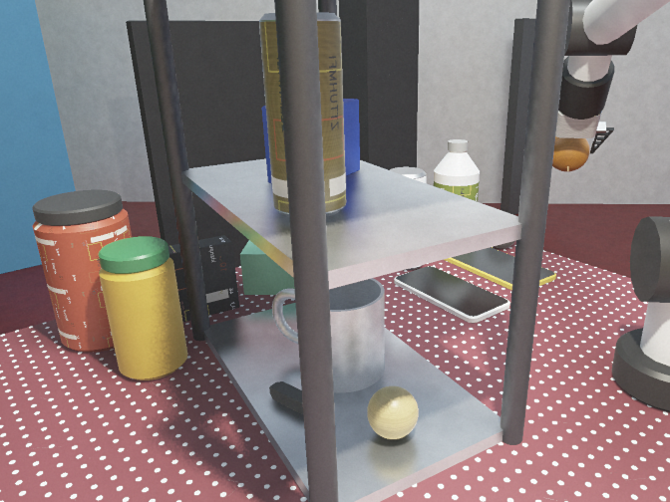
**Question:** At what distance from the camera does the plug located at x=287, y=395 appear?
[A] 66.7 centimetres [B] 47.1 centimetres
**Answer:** B

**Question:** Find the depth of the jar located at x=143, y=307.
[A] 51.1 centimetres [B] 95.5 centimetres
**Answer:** A

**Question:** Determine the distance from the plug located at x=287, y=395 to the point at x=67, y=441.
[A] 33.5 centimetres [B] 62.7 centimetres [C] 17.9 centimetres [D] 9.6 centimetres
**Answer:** C

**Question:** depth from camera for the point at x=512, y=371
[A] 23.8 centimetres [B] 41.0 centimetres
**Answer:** B

